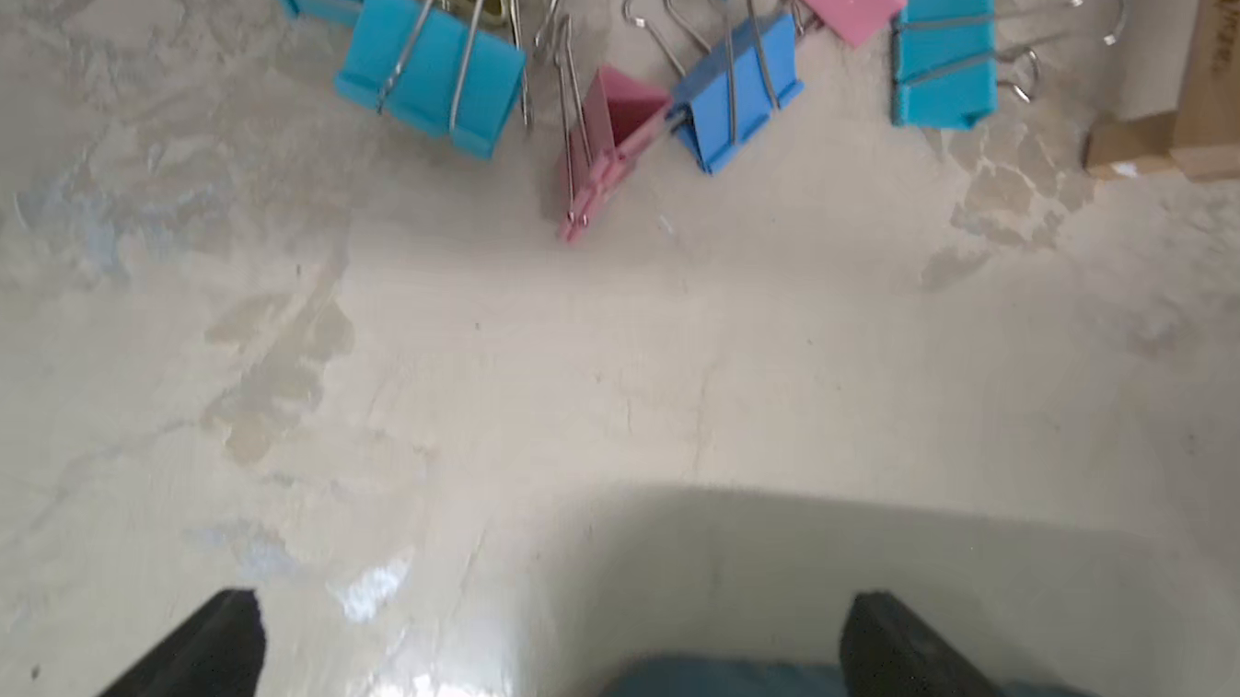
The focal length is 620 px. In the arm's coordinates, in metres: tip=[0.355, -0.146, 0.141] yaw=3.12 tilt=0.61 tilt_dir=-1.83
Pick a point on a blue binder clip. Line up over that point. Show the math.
Blue binder clip: at (426, 69)
Spot straight below the gripper: (504, 468)
Offset right in the image ≈ -0.026 m
Offset up in the image ≈ 0.113 m
Image right, in the arm's axes = (cos(yaw), sin(yaw)) = (cos(3.12), sin(3.12)) = (-1.000, 0.022)
Image up, in the arm's axes = (-sin(yaw), cos(yaw)) = (-0.022, -1.000)
Move = offset right · image right + offset up · image up = -0.026 · (-1.000, 0.022) + 0.113 · (-0.022, -1.000) = (0.024, -0.114) m
Goal = tip + move = (0.355, -0.146) + (0.024, -0.114) = (0.379, -0.260) m
Length of the move = √(0.024² + (-0.114)²) = 0.116 m
Lined up before the move (within 0.02 m)? 0.116 ≥ 0.02, so no
